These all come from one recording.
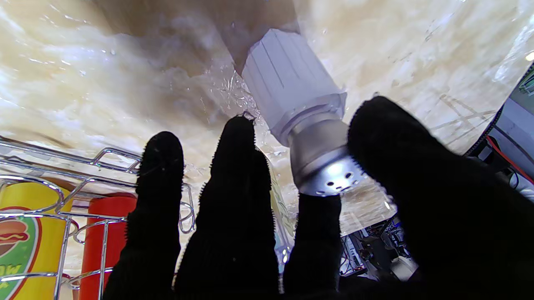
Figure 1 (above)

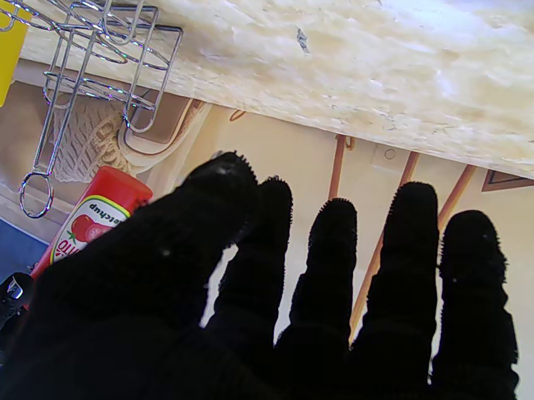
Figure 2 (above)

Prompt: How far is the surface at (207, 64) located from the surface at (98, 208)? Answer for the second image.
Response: 192mm

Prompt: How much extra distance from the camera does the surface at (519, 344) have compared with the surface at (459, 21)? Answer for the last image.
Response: 180mm

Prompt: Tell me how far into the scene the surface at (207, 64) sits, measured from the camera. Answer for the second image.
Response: 374mm

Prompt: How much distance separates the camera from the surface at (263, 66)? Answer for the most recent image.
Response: 320mm

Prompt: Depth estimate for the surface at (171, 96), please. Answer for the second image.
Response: 602mm

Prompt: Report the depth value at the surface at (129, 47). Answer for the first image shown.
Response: 120mm

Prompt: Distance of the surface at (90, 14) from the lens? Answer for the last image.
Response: 336mm

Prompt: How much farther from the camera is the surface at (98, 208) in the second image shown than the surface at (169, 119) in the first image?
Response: 112mm

